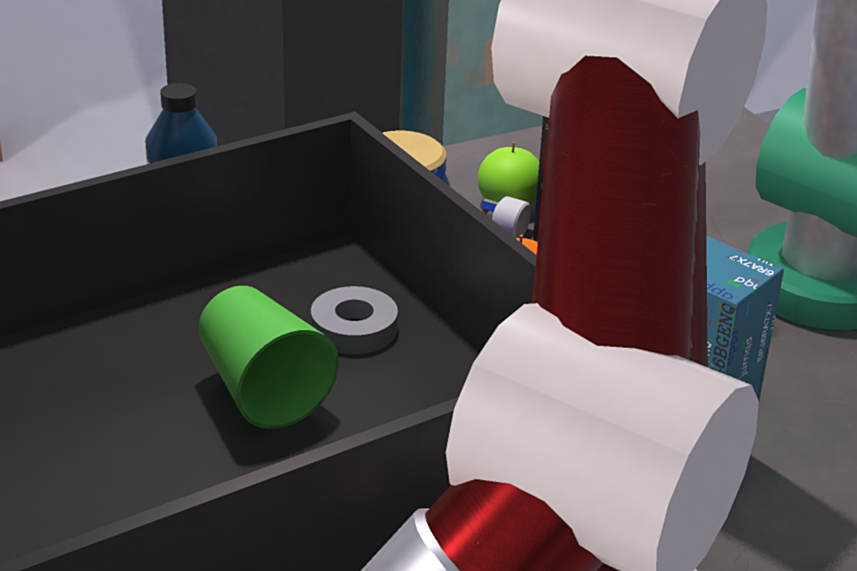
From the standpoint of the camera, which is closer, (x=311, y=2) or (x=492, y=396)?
(x=492, y=396)

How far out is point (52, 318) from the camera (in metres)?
1.28

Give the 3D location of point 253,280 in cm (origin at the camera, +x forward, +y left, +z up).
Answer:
(134.5, 15.2, 0.4)

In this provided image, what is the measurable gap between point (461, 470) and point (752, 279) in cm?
50.7

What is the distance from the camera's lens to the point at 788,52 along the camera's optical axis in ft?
11.83

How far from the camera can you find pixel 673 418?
0.57m

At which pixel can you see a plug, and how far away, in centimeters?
(510, 214), 140.1 centimeters

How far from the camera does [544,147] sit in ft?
4.49

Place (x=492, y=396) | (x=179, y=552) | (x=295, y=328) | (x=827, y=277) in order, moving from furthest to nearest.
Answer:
(x=827, y=277), (x=295, y=328), (x=179, y=552), (x=492, y=396)

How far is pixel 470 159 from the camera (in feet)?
5.08

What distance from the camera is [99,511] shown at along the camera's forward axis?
42.94 inches

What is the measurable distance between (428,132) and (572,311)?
2.24 m

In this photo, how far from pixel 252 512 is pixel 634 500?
1.412 feet

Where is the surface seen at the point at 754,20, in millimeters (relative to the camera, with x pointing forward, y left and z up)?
(692, -145, 118)

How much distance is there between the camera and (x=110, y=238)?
1.27 metres

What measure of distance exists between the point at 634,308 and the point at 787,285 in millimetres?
734

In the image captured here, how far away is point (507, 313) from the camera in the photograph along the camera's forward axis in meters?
1.21

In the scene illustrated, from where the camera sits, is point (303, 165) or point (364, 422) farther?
point (303, 165)
